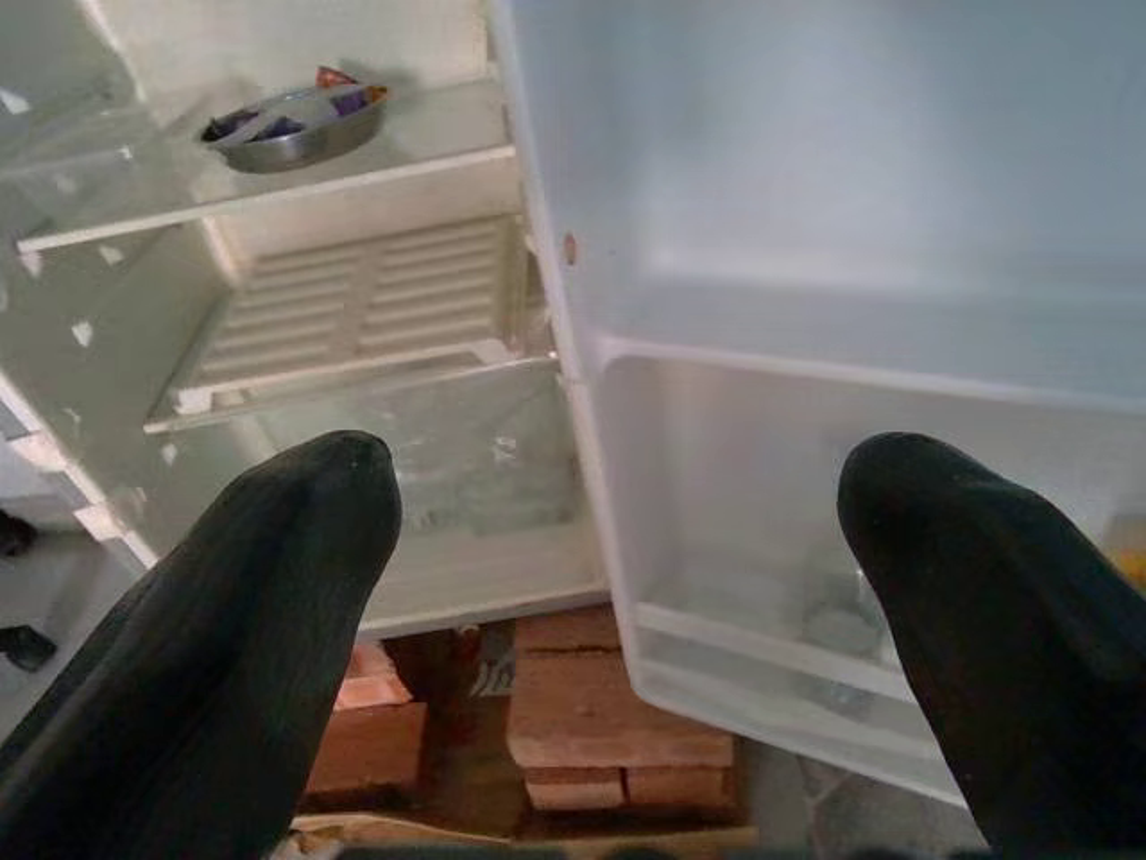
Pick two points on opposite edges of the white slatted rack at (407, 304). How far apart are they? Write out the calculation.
Actual size ~ 30.5 cm
Edge pixels: (199, 340), (524, 285)
Apparent size = sqrt((524 - 199)**2 + (340 - 285)**2) = 330 px
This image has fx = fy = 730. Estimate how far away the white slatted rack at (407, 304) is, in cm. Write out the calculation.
Distance from the camera = focal length * actual size / apparent size = 730 * 30.5 / 330 = 67.5 cm
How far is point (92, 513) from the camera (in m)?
0.567
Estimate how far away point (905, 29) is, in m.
0.269
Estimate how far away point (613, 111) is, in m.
0.330
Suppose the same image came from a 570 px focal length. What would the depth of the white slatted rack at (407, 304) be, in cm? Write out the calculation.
Distance from the camera = focal length * actual size / apparent size = 570 * 30.5 / 330 = 52.7 cm
